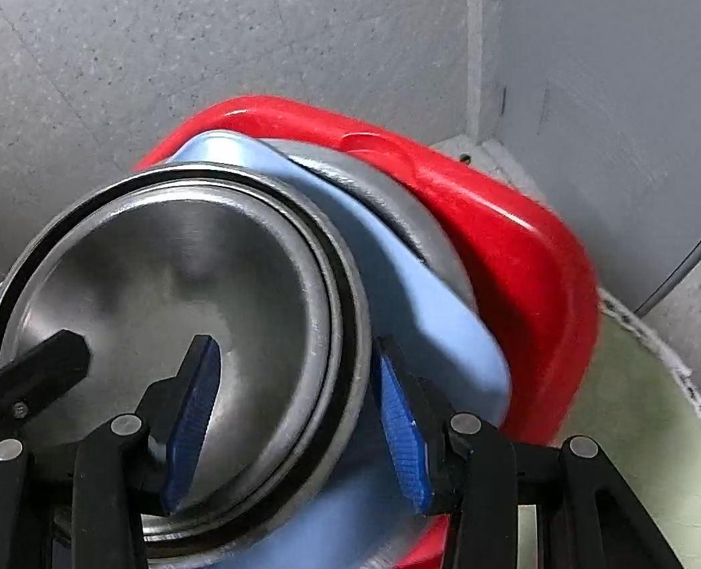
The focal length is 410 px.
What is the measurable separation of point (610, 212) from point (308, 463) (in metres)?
1.069

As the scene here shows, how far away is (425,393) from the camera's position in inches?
3.80

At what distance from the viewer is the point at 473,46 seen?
1.056 metres

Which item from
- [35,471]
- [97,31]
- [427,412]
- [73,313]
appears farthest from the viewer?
[97,31]

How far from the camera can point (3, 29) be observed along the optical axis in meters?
0.513

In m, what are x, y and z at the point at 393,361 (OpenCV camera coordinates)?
(0.012, 0.021, 0.108)

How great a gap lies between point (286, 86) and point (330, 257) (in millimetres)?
1048

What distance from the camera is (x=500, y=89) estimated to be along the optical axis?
115.6 centimetres

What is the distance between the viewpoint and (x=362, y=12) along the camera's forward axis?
89.2cm

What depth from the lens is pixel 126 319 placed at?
0.513 feet

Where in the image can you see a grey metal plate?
[367, 174]

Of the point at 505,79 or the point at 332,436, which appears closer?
the point at 332,436

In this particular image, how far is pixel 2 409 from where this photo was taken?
87 millimetres

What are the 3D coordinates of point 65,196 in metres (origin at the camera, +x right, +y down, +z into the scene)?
(-0.841, -0.247, 0.983)

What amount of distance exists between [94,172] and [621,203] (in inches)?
55.48

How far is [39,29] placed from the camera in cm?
56.8

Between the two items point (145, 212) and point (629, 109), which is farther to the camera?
point (629, 109)
